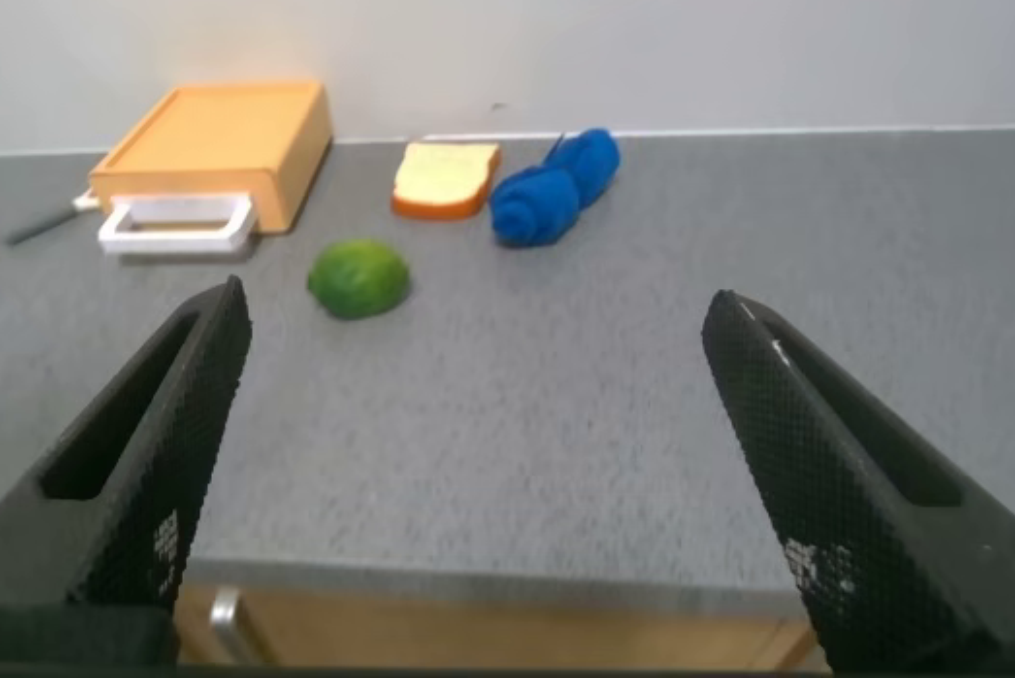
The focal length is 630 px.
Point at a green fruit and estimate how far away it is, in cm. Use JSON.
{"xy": [358, 278], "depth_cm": 51.3}
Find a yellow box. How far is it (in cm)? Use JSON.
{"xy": [228, 136], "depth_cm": 66.5}
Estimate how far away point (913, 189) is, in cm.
62.6
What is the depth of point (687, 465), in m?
0.417
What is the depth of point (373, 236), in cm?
64.0
